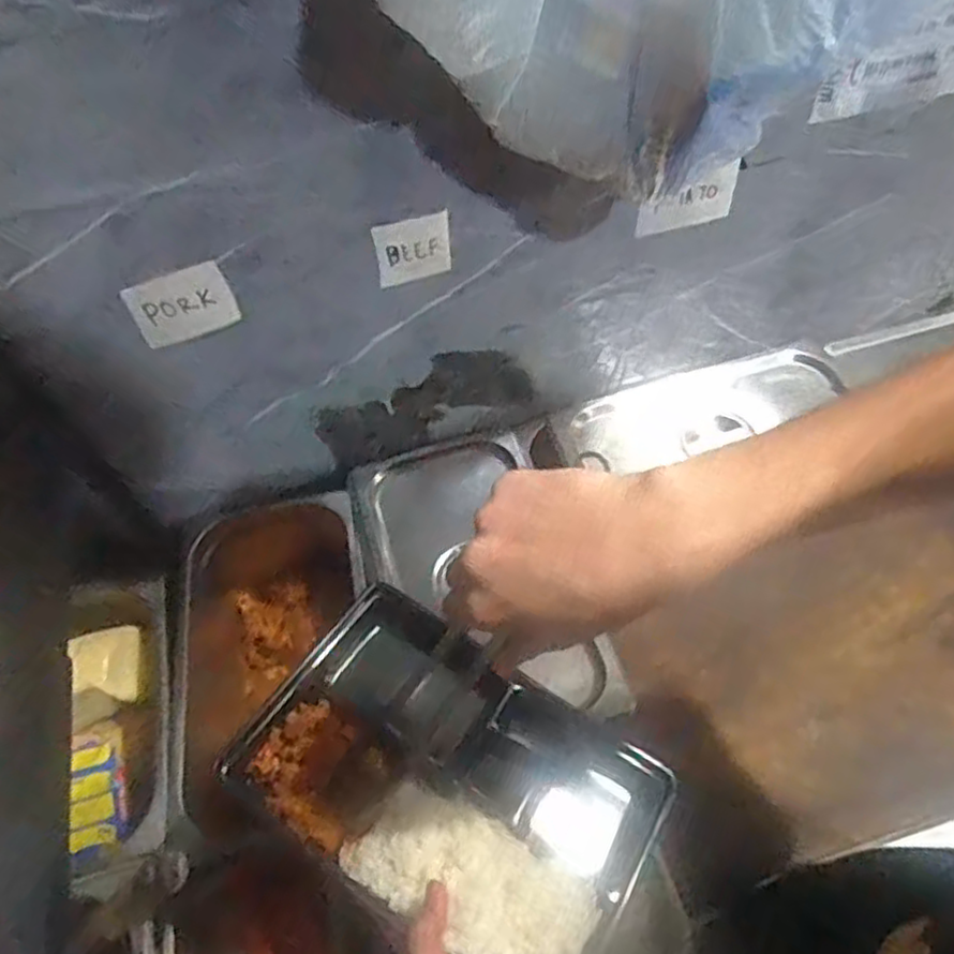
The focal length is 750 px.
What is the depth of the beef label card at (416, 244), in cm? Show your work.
Edges: (376, 258), (449, 240)
Physical size ≈ 5.9 cm
Size in pixels = sqrt((449 - 376)^2 + (258 - 240)^2) = 75 px
Distance = focal length * physical size / size in pixels = 750 * 5.9 / 75 = 59.0 cm
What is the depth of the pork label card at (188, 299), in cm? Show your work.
Edges: (133, 321), (231, 288)
Physical size ≈ 7.8 cm
Size in pixels = sqrt((231 - 133)^2 + (321 - 288)^2) = 103 px
Distance = focal length * physical size / size in pixels = 750 * 7.8 / 103 = 56.8 cm
